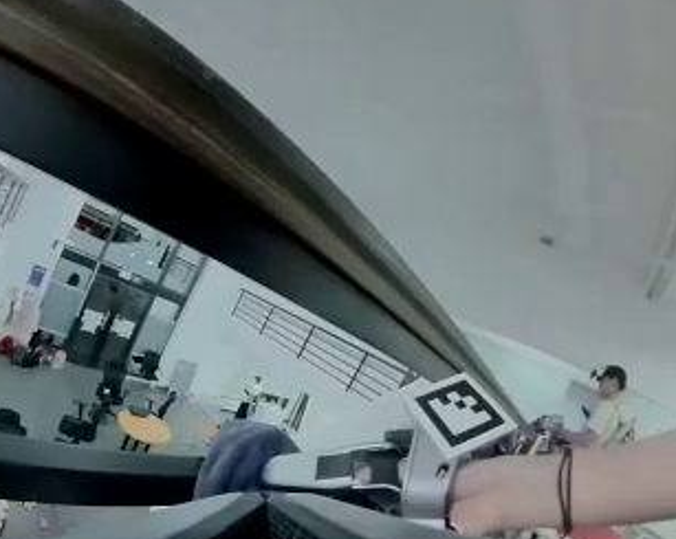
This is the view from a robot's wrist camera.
Say how far the cloth @ (245, 458) is from the spot at pixel (437, 45). A rough figure will do.
Answer: They're about 4.0 meters apart.
depth of the spot at pixel (349, 31)
A rough figure will do.
Answer: It's 3.3 meters away.
Give an estimate of the distance between the spot at pixel (18, 346) and the spot at pixel (467, 509). A rough figure will do.
Answer: It's about 9.6 meters.
Need depth of the spot at pixel (38, 300) from the camera. A rough figure will do.
Answer: 6.1 meters, roughly.
Guess how far the spot at pixel (437, 45) is from the lens. A rough figure will do.
Answer: Its depth is about 3.2 meters.
